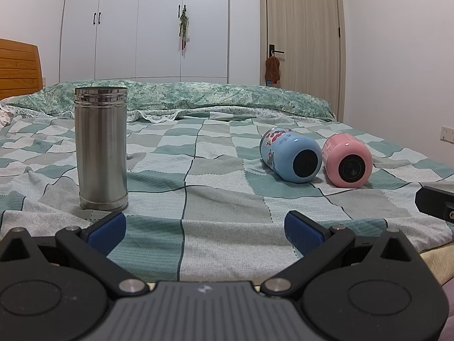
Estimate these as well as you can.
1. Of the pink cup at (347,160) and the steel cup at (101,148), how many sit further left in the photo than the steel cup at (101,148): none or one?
None.
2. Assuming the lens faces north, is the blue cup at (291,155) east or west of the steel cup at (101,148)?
East.
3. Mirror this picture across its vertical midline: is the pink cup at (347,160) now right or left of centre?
Left.
